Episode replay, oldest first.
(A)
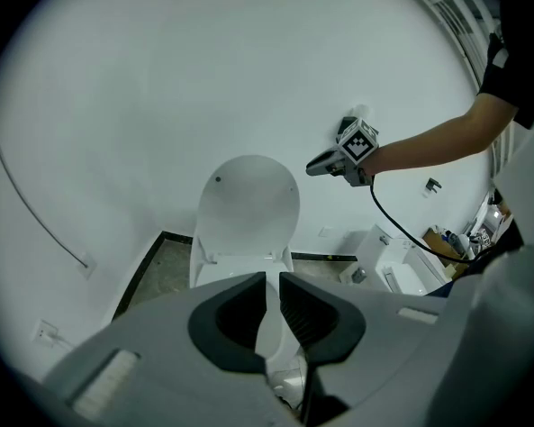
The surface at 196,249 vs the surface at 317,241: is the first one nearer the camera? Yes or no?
Yes
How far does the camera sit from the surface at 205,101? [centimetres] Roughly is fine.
About 51 centimetres
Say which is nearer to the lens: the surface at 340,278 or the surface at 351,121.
The surface at 351,121
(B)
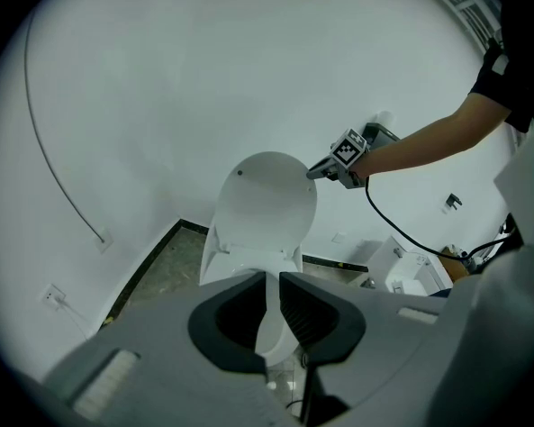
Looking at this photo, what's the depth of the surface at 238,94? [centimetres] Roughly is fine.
About 54 centimetres
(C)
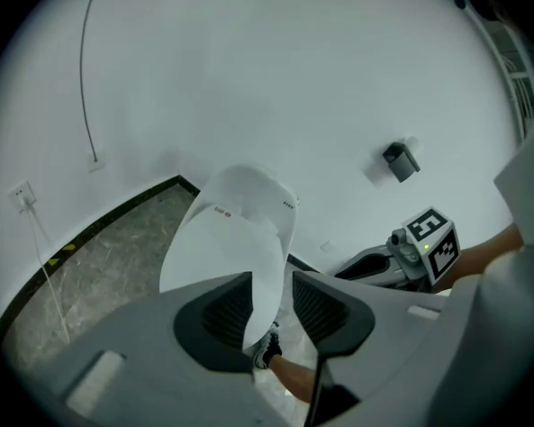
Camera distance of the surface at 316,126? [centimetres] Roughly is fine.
About 59 centimetres
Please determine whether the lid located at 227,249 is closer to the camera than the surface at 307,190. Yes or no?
Yes
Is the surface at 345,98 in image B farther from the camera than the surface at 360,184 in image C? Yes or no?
No
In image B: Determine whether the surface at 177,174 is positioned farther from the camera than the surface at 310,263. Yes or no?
No
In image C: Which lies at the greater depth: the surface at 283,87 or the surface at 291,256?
The surface at 291,256
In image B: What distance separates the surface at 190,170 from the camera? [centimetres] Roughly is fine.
About 81 centimetres
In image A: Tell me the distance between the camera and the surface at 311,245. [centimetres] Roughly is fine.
About 111 centimetres
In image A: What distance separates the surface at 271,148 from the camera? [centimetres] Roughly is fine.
About 67 centimetres
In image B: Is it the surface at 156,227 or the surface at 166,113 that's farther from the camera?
The surface at 156,227
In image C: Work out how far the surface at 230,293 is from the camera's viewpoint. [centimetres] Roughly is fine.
About 7 centimetres
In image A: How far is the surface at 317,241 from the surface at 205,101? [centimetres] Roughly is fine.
About 121 centimetres
